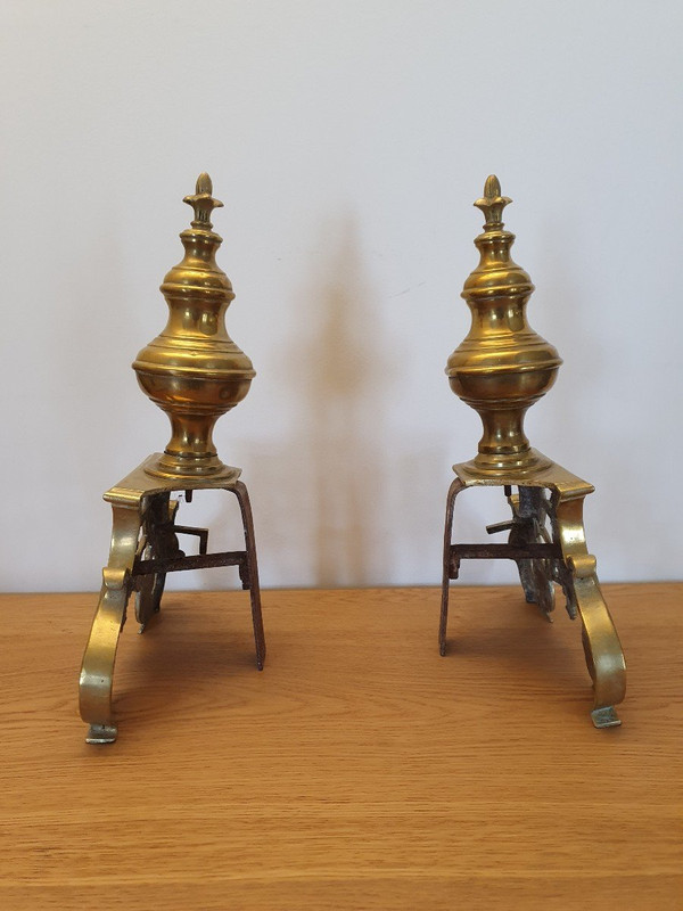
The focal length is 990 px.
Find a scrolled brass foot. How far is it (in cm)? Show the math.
Position in the image: (108, 628)
Edges: (90, 741), (133, 502)
Size in the image = √((133 − 90)² + (741 − 502)²) = 243 px
Real size ≈ 12.6 cm
Distance = focal length × real size / size in the image = 990 × 12.6 / 243 = 51.3 cm
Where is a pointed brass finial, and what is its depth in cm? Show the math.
Position in the image: (203, 202)
Edges: (203, 227), (204, 171)
Size in the image = √((204 − 203)² + (227 − 171)²) = 56 px
Real size ≈ 3.1 cm
Distance = focal length × real size / size in the image = 990 × 3.1 / 56 = 54.8 cm
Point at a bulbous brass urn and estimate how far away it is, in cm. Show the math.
Position in the image: (195, 352)
Edges: (190, 475), (204, 174)
Size in the image = √((204 − 190)² + (475 − 174)²) = 301 px
Real size ≈ 16.4 cm
Distance = focal length × real size / size in the image = 990 × 16.4 / 301 = 53.9 cm
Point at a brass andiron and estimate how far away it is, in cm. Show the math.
Position in the image: (184, 466)
Edges: (112, 739), (207, 174)
Size in the image = √((207 − 112)² + (739 − 174)²) = 573 px
Real size ≈ 31.2 cm
Distance = focal length × real size / size in the image = 990 × 31.2 / 573 = 53.9 cm
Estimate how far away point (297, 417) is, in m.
0.699
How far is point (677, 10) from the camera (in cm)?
65.4
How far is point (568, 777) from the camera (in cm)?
47.3
